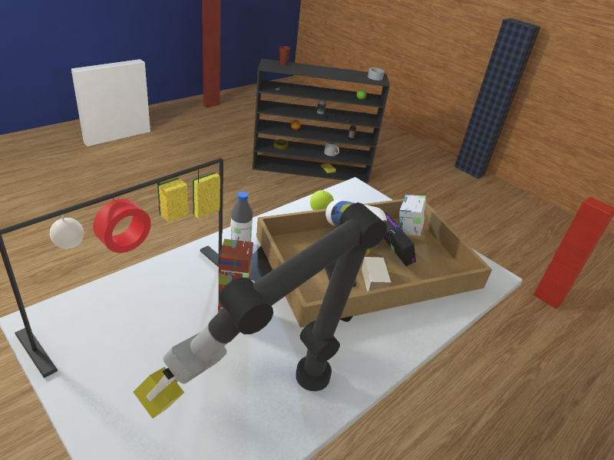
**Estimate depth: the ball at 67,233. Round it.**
I'd estimate 1.0 m.

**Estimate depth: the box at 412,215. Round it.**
I'd estimate 1.5 m.

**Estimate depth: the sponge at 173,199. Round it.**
I'd estimate 1.1 m.

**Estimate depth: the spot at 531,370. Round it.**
I'd estimate 2.3 m.

